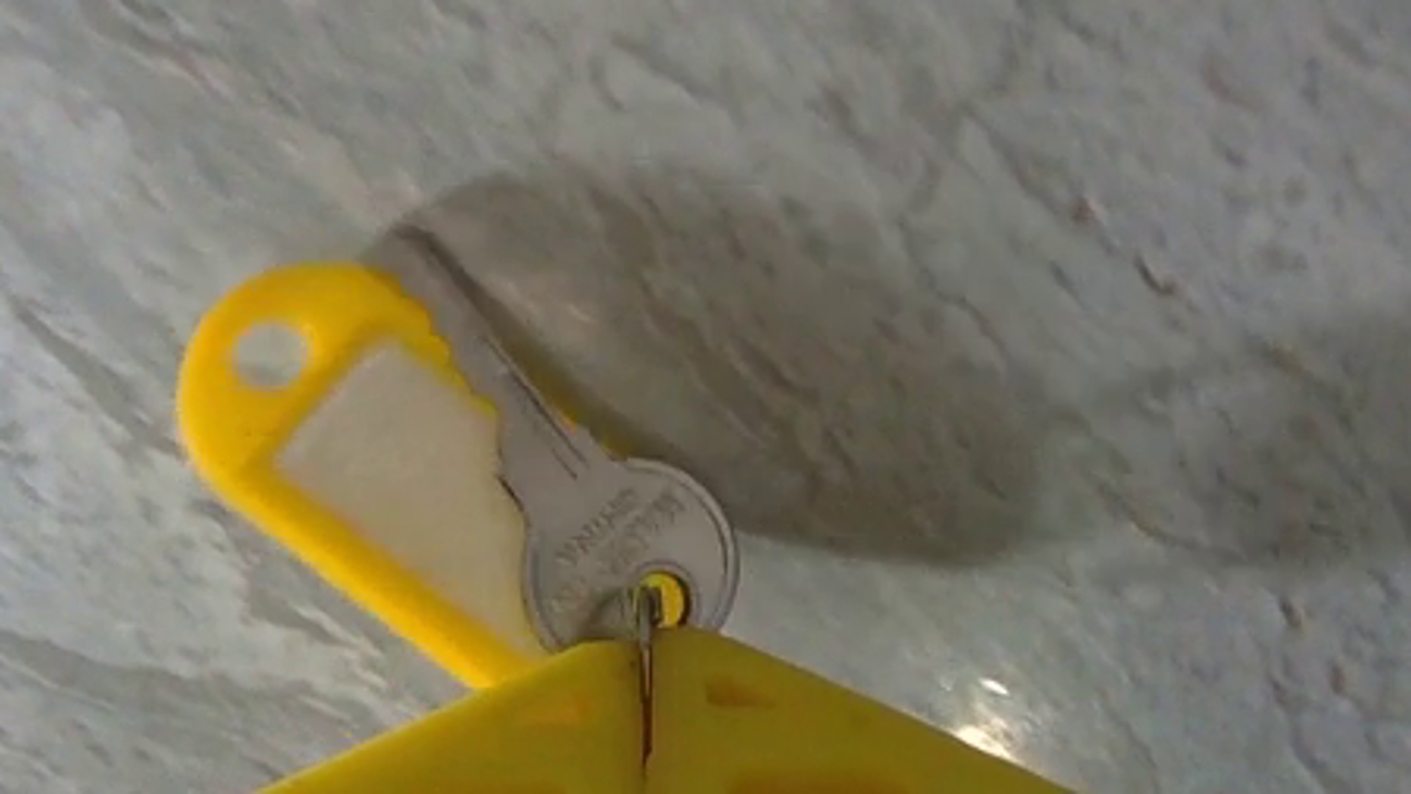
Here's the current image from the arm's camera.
Question: Suppose the small yellow oblong key tag at x=330, y=422 stays put and the small silvery metal key at x=609, y=519 gets nudged toward it. Seen from the camera, does the small silvery metal key at x=609, y=519 slide left or right?
Answer: left

Question: If the small yellow oblong key tag at x=330, y=422 is dragged toward the small silvery metal key at x=609, y=519, which side of the small yellow oblong key tag at x=330, y=422 leads, left or right?
Answer: right

